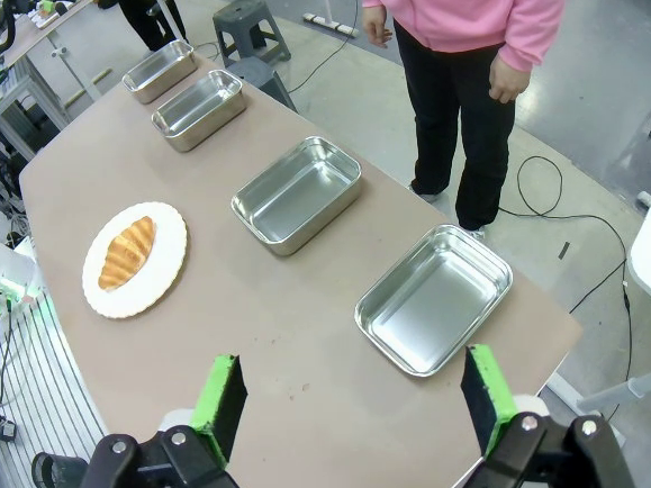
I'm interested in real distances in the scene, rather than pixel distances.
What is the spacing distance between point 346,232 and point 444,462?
350 millimetres

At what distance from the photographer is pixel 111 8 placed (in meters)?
3.554

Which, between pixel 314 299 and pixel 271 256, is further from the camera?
pixel 271 256

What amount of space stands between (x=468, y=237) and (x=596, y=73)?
2.139m

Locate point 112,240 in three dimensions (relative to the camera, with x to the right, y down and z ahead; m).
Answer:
(-0.371, -0.008, 0.644)

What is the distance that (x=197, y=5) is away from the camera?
120.48 inches

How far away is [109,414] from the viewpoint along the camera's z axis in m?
0.529

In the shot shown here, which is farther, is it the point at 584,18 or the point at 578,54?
the point at 584,18

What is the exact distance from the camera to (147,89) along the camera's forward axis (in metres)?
0.860

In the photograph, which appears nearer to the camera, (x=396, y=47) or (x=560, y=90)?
(x=560, y=90)

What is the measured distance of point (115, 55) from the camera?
2.810 m

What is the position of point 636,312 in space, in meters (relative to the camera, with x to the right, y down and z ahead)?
(1.175, 0.254, 1.202)

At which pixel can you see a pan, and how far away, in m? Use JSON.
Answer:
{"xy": [433, 297], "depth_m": 0.525}

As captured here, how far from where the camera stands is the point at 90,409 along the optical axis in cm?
67.6

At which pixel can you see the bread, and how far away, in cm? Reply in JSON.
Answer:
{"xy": [127, 253], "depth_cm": 62.8}

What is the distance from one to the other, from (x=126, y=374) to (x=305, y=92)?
188.2cm

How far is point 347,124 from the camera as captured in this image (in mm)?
1948

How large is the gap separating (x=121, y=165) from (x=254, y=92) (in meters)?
0.330

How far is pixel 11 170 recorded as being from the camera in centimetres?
175.4
